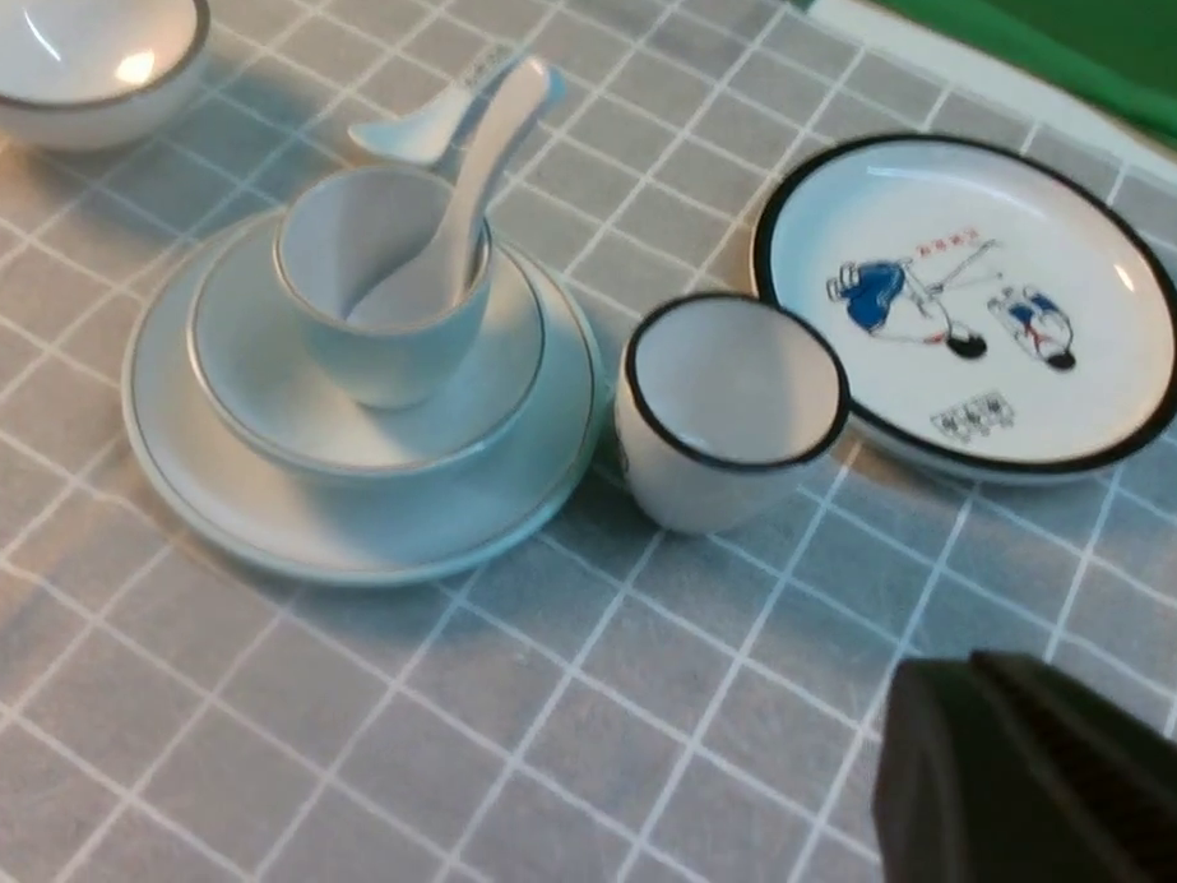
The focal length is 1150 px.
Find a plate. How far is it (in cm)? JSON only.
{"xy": [983, 291], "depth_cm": 52.0}
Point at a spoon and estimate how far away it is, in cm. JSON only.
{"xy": [416, 291], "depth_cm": 39.7}
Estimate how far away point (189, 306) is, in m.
0.412
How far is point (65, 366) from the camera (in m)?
0.447
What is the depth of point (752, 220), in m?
0.532
